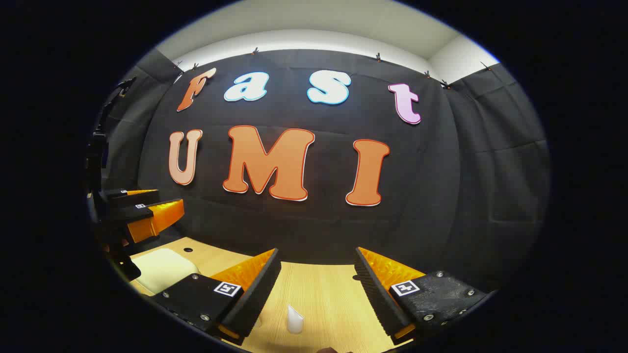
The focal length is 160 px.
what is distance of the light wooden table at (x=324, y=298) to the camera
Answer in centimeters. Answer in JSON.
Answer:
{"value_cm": 41.6}
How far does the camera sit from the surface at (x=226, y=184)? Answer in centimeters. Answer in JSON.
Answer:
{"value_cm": 58.3}
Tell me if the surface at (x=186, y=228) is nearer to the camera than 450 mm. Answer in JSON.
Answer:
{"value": false}
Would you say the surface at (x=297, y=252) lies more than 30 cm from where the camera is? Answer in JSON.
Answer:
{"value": true}
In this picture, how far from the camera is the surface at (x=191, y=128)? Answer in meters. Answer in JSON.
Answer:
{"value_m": 0.556}
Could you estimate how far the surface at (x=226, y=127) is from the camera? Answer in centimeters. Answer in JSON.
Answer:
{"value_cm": 57.3}
